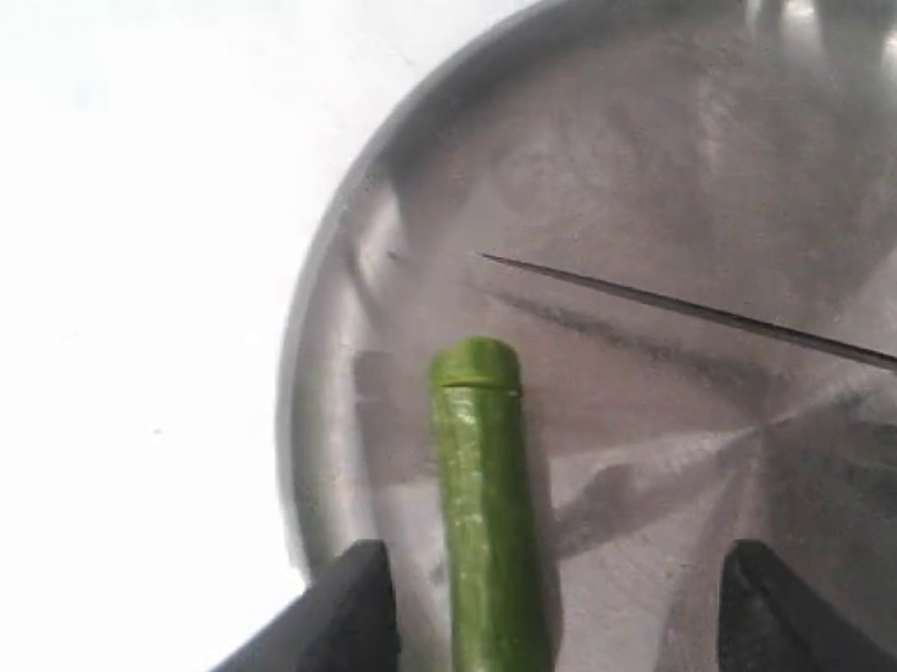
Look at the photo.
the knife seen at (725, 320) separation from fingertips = 15 centimeters
